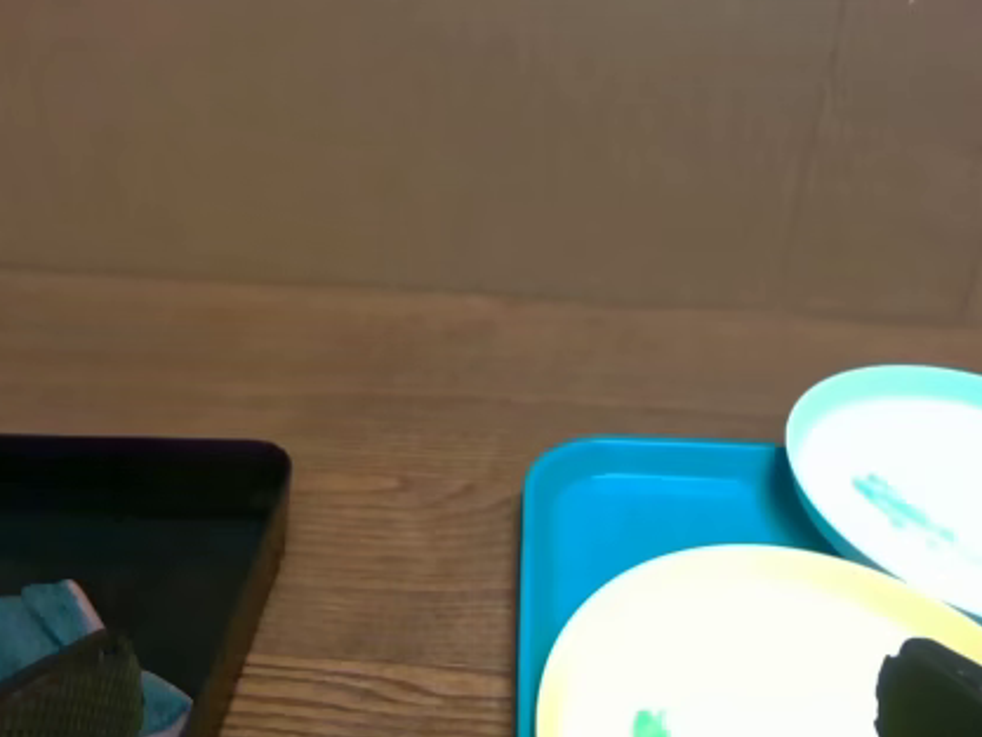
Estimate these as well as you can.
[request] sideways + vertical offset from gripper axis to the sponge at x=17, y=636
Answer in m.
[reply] 0.171 left, then 0.116 down
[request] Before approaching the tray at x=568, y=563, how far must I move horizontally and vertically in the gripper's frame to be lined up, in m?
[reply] 0.025 right, then 0.145 down
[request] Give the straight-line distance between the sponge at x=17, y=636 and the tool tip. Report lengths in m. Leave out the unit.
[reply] 0.243
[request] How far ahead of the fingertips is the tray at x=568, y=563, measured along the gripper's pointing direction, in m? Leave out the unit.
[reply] 0.207
